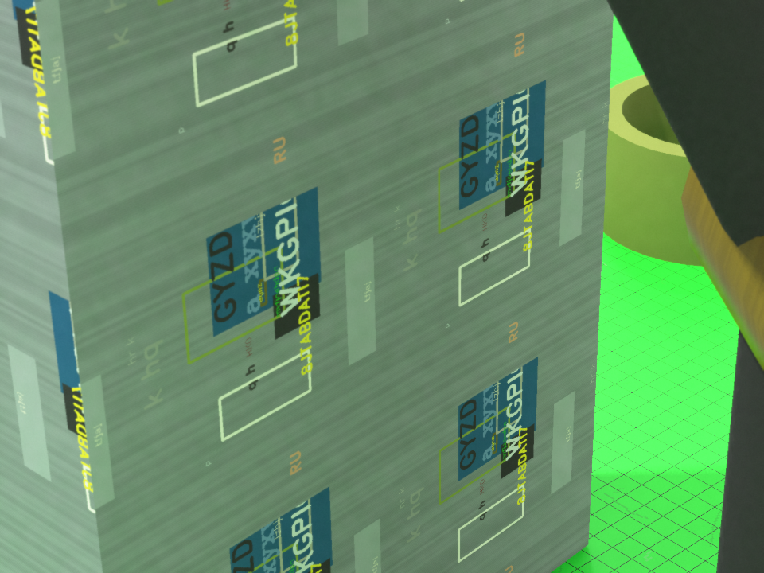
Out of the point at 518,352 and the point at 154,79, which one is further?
the point at 518,352

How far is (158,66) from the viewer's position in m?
0.360

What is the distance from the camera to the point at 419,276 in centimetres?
44.9

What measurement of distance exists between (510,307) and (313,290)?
0.083m

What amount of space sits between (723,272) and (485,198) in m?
0.110

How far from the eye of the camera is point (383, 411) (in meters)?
0.456

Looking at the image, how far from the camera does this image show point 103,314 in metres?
0.371

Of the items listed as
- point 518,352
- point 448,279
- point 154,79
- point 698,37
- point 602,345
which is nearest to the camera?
point 698,37

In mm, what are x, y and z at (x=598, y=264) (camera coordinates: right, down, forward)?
(62, -6, 510)

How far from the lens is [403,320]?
450 millimetres

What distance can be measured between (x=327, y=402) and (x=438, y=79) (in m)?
0.084

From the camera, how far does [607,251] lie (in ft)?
2.411

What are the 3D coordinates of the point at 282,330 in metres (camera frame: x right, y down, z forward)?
(-0.023, 0.010, 0.416)

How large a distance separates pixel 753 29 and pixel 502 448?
0.214 m

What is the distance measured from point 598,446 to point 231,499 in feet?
0.717

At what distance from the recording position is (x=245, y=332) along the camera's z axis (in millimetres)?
406

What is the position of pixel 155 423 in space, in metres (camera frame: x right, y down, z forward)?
(-0.050, 0.031, 0.394)

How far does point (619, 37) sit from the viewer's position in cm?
94.8

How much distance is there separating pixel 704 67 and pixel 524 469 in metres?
0.219

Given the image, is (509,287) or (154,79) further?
(509,287)

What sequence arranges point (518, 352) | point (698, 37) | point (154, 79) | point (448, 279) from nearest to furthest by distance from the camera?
point (698, 37), point (154, 79), point (448, 279), point (518, 352)

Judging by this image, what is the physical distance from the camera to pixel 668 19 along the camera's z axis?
1.036ft

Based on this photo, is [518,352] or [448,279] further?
[518,352]
